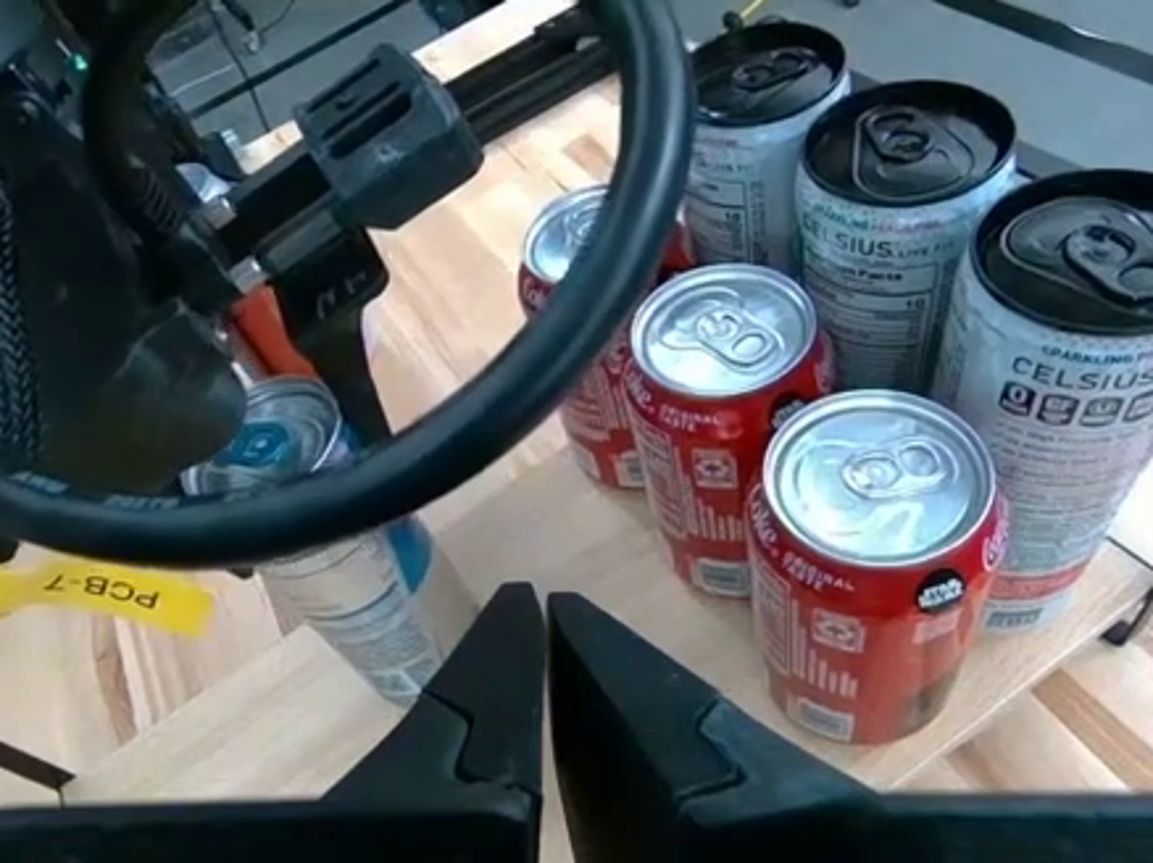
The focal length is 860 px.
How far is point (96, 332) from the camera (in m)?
0.150
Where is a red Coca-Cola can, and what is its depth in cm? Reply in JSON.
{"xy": [875, 498], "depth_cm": 21.4}
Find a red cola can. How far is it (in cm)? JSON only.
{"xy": [730, 367], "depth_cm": 25.1}
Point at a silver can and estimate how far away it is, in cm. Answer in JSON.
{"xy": [1104, 272], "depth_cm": 19.4}
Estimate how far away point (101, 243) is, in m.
0.154
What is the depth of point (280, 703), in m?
0.374
